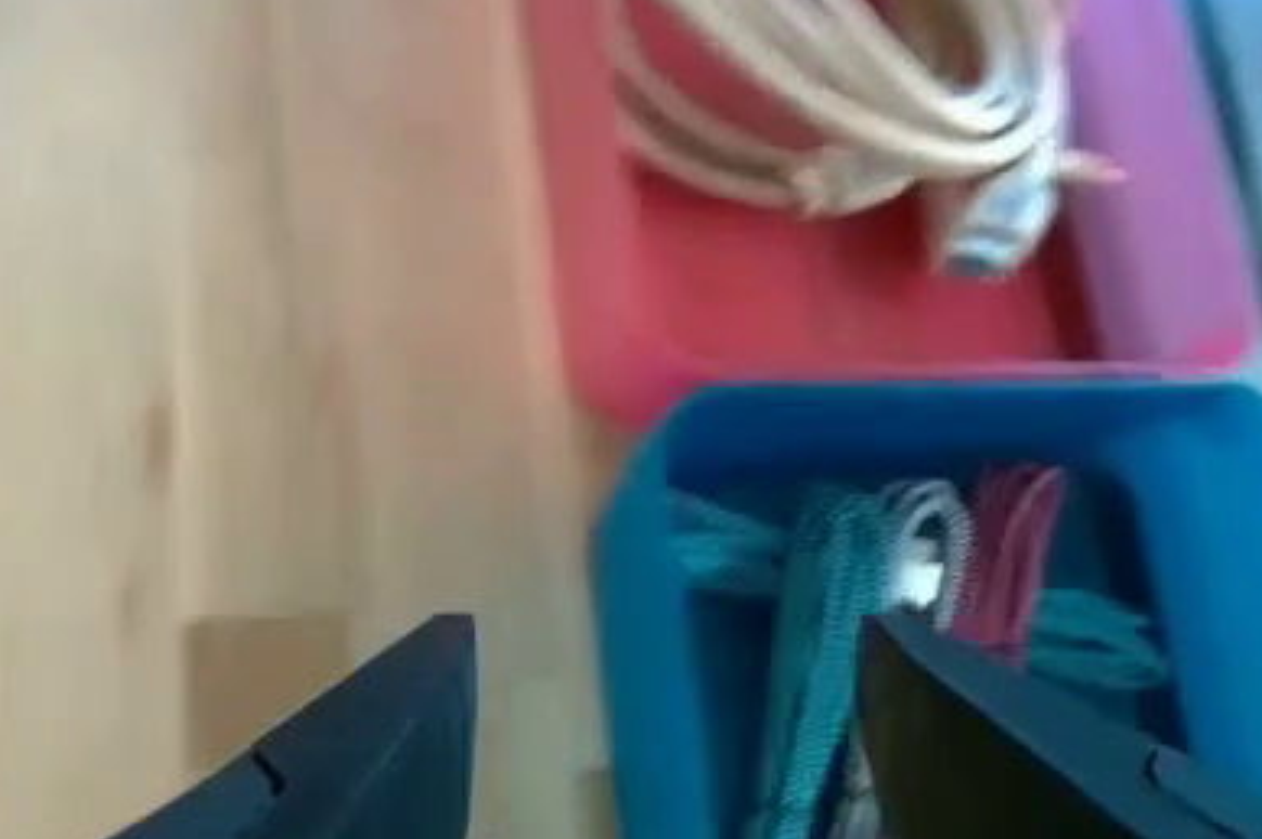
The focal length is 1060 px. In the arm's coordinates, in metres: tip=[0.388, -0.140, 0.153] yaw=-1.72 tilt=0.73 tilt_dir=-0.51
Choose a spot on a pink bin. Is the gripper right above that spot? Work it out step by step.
Pink bin: at (827, 310)
Where the gripper would land: (425, 747)
Gap right in the picture ~ 0.115 m
Gap up in the picture ~ 0.132 m
Picture right, in the arm's axes = (cos(yaw), sin(yaw)) = (cos(-1.72), sin(-1.72)) = (-0.149, -0.989)
Picture up, in the arm's axes = (-sin(yaw), cos(yaw)) = (0.989, -0.149)
Move = gap right * picture right + gap up * picture up = 0.115 * (-0.149, -0.989) + 0.132 * (0.989, -0.149) = (0.113, -0.133) m
New position = tip + move = (0.388, -0.140) + (0.113, -0.133) = (0.501, -0.273) m
Length of the move = sqrt(0.113**2 + (-0.133)**2) = 0.175 m
Lined up (within 0.02 m)? 0.175 >= 0.02, so no
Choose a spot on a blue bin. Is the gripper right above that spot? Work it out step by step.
Blue bin: at (658, 590)
Where the gripper would land: (425, 747)
Gap right in the picture ~ 0.039 m
Gap up in the picture ~ 0.030 m
Picture right, in the arm's axes = (cos(yaw), sin(yaw)) = (cos(-1.72), sin(-1.72)) = (-0.149, -0.989)
Picture up, in the arm's axes = (-sin(yaw), cos(yaw)) = (0.989, -0.149)
Move = gap right * picture right + gap up * picture up = 0.039 * (-0.149, -0.989) + 0.030 * (0.989, -0.149) = (0.024, -0.043) m
New position = tip + move = (0.388, -0.140) + (0.024, -0.043) = (0.412, -0.183) m
Length of the move = sqrt(0.024**2 + (-0.043)**2) = 0.049 m
Lined up (within 0.02 m)? 0.049 >= 0.02, so no
